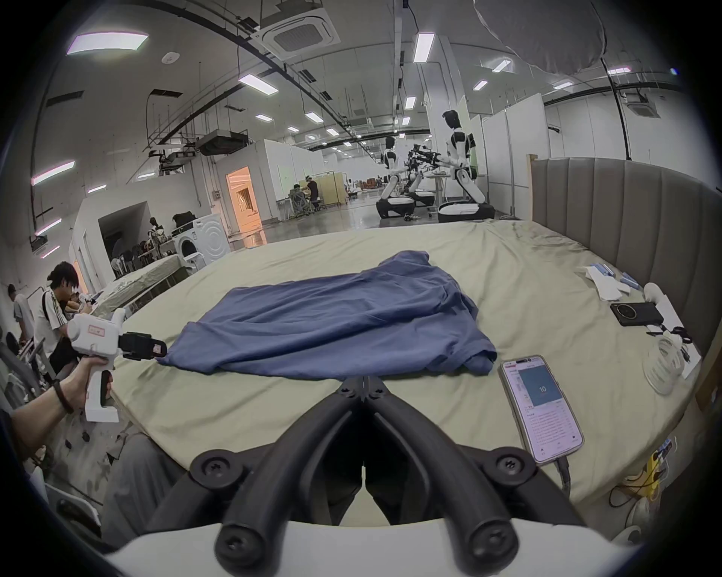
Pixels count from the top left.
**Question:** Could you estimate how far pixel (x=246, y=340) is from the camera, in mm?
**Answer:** About 374 mm.

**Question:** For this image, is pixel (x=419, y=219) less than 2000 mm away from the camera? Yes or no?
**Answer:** No

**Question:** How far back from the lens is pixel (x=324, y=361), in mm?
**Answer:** It's roughly 305 mm from the lens.

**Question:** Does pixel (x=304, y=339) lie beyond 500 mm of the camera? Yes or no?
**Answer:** No

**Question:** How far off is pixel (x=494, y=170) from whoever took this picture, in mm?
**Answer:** 2983 mm or so.

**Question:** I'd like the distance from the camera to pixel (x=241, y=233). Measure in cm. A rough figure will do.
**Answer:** Roughly 671 cm.

